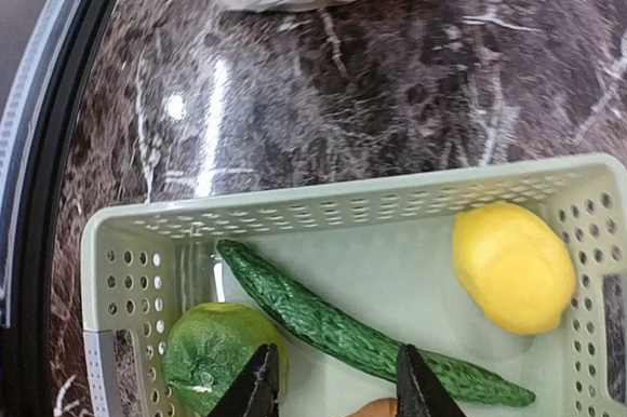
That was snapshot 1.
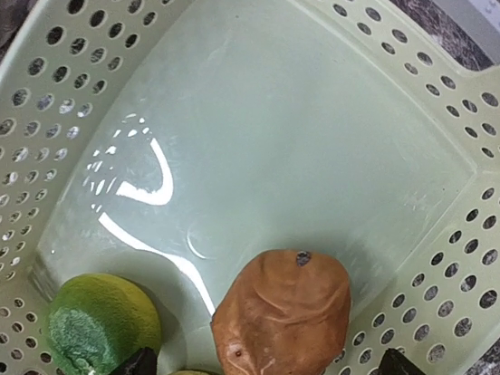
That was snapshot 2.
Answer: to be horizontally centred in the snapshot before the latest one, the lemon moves left.
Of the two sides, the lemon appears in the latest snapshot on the left.
